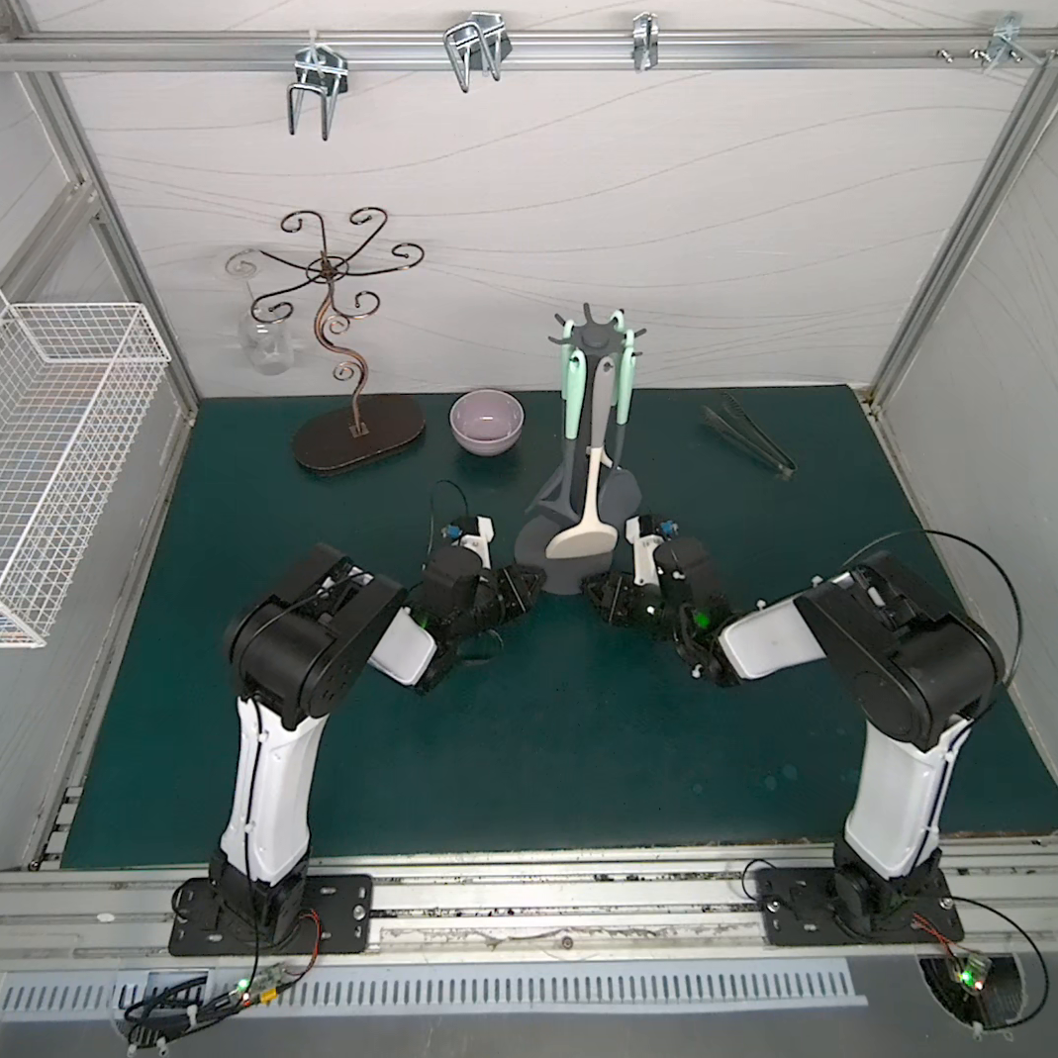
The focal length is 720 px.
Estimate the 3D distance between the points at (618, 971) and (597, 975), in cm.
2.1
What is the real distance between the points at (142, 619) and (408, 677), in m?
0.452
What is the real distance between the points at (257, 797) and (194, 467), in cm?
67.2
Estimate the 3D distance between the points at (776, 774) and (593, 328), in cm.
56.3
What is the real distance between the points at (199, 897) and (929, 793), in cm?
70.8
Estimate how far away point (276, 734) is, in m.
0.565
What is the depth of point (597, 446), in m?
0.779
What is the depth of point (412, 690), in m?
0.763
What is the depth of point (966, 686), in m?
0.522
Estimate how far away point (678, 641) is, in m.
0.796
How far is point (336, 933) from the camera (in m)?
0.737
